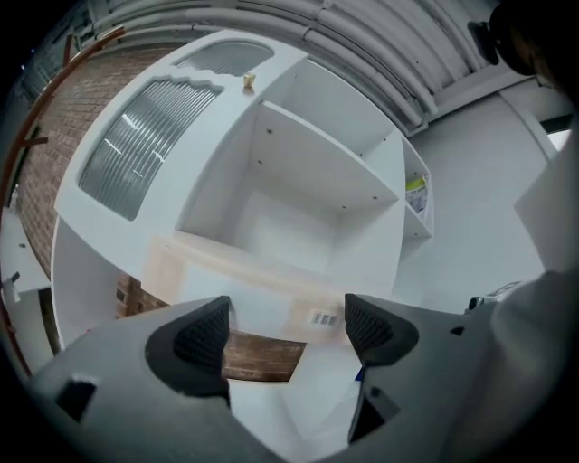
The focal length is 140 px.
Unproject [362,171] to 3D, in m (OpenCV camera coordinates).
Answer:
(0.161, -0.133, 0.267)

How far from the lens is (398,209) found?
29.3cm

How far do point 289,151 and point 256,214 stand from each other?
8.04 inches

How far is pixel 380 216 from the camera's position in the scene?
34.0 centimetres

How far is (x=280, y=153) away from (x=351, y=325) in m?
0.346

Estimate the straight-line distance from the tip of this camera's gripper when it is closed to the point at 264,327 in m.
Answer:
0.047

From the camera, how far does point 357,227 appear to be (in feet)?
1.329

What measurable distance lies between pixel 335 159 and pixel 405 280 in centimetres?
52.3

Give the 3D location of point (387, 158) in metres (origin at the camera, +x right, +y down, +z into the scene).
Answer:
(0.335, -0.248, 0.374)

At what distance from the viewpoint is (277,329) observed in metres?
0.112

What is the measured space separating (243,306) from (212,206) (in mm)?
188

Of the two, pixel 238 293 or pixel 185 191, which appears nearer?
pixel 238 293

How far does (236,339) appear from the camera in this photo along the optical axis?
41.8cm

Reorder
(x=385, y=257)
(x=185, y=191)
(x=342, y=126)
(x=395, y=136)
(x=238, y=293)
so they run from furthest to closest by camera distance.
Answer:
1. (x=342, y=126)
2. (x=395, y=136)
3. (x=385, y=257)
4. (x=185, y=191)
5. (x=238, y=293)

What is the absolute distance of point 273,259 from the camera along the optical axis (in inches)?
16.41

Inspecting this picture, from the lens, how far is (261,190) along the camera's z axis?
0.412 metres

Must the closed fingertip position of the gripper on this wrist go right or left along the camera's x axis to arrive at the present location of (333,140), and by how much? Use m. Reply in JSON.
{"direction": "right", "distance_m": 0.076}

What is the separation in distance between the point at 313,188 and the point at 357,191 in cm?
13.4

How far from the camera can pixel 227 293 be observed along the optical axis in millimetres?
105

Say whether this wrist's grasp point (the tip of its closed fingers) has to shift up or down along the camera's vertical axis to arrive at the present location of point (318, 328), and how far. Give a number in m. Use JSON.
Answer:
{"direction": "down", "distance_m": 0.049}

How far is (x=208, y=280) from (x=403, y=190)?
1.505ft

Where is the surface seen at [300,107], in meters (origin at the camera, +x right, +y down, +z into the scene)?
(0.043, -0.473, 0.413)

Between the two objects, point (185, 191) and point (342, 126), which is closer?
point (185, 191)

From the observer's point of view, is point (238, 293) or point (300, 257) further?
point (300, 257)

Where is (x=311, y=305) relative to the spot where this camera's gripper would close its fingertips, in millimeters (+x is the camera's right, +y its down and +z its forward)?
(13, 18, 11)

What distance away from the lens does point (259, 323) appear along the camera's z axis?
0.108 m

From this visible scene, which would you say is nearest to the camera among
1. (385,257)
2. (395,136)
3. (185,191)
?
(185,191)
